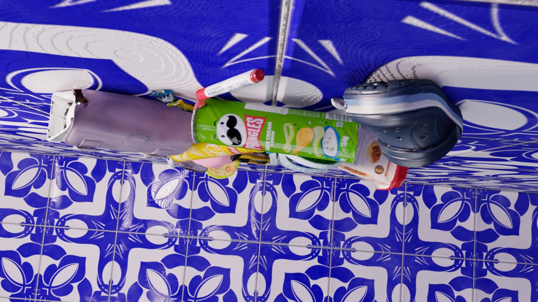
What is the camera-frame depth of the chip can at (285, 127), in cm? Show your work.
Opposite edges: (191, 120), (358, 143)
Physical size parallel to the image plane ≈ 24.3 cm
Size in pixels = sqrt((358 - 191)^2 + (143 - 120)^2) = 169 px
Focal length ≈ 390 px
Distance from the camera = focal length * physical size / size in pixels = 390 * 24.3 / 169 = 56.1 cm
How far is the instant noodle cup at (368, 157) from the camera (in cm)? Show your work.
Opposite edges: (356, 149), (405, 177)
Physical size parallel to the image plane ≈ 10.4 cm
Size in pixels = sqrt((405 - 356)^2 + (177 - 149)^2) = 56 px
Distance from the camera = focal length * physical size / size in pixels = 390 * 10.4 / 56 = 72.4 cm
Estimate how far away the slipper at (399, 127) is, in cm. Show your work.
Opposite edges: (347, 115), (462, 115)
Physical size parallel to the image plane ≈ 14.2 cm
Size in pixels = 462 - 347 = 115 px
Distance from the camera = focal length * physical size / size in pixels = 390 * 14.2 / 115 = 48.2 cm
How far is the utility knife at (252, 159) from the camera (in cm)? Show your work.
Opposite edges: (230, 156), (269, 159)
Physical size parallel to the image plane ≈ 9.0 cm
Size in pixels = sqrt((269 - 230)^2 + (159 - 156)^2) = 39 px
Distance from the camera = focal length * physical size / size in pixels = 390 * 9.0 / 39 = 90.0 cm
